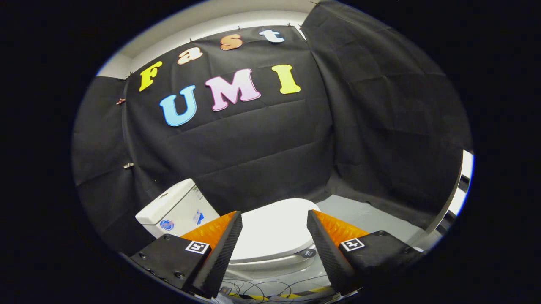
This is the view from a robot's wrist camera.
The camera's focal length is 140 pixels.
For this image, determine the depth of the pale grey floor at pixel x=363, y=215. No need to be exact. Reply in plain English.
Close to 0.67m.
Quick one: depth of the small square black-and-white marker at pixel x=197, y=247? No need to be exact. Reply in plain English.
Around 0.06m.
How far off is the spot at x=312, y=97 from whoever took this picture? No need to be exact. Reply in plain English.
Its depth is about 0.99m.
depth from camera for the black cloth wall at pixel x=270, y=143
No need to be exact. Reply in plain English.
Maybe 0.98m.
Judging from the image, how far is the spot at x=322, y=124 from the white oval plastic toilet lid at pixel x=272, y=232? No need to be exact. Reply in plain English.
About 0.96m.
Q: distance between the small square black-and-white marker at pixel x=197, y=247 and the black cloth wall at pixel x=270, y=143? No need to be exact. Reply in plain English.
Somewhere around 0.94m.
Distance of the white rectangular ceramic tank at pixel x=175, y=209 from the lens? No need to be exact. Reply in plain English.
I'd say 0.34m.
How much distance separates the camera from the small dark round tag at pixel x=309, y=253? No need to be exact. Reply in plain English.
It's about 0.28m away.
